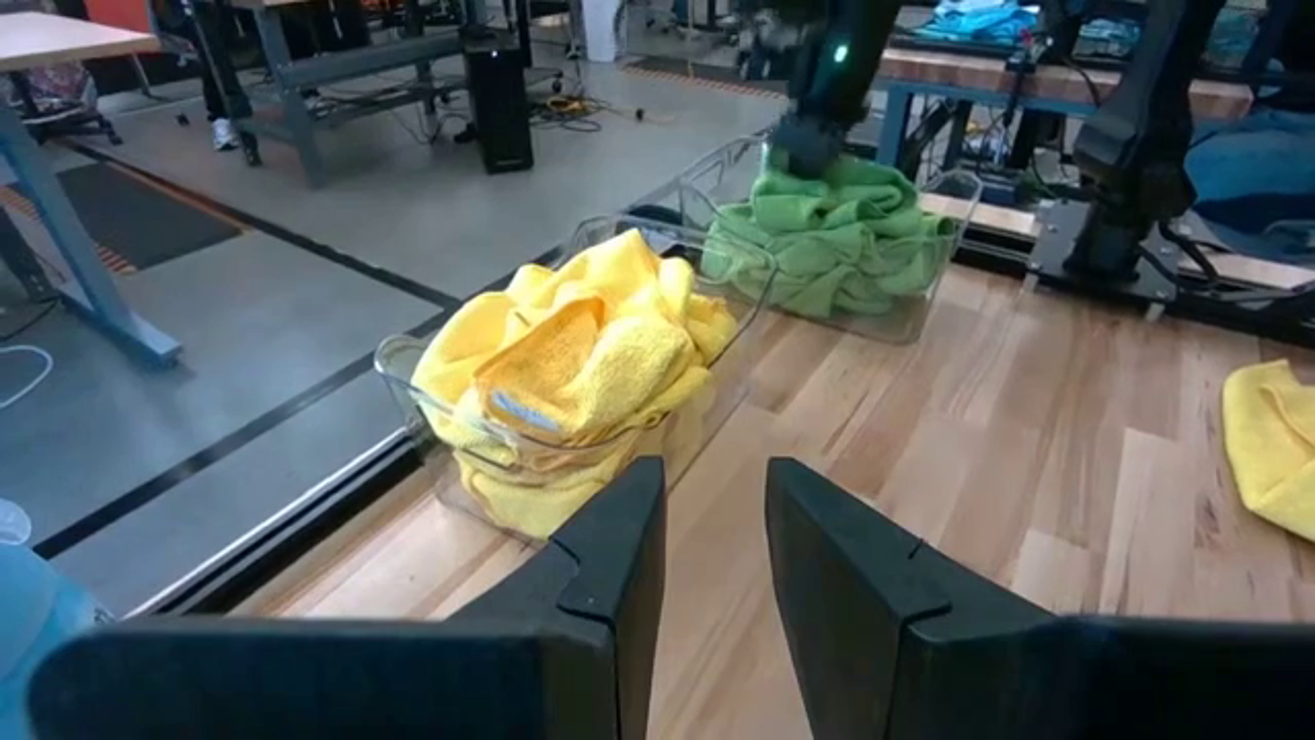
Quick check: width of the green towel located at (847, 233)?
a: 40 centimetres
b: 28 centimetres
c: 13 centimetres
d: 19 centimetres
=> d
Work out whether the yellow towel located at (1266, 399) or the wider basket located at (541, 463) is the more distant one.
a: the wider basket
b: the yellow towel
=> b
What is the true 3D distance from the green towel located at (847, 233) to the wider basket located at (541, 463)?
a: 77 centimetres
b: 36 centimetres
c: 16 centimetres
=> b
